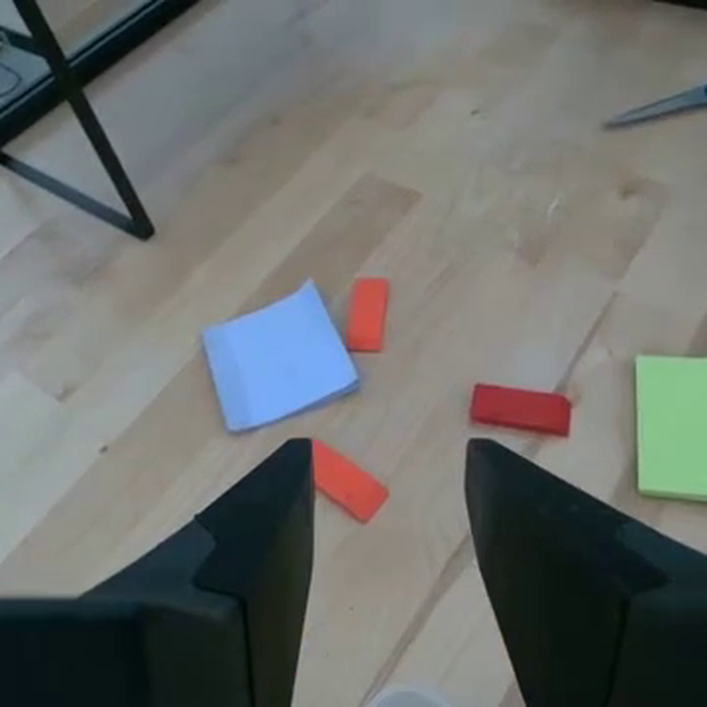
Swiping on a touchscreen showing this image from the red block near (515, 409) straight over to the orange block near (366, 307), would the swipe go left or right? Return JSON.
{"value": "left"}

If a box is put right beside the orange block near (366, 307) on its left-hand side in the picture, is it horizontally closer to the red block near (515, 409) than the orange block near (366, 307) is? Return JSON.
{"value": "no"}

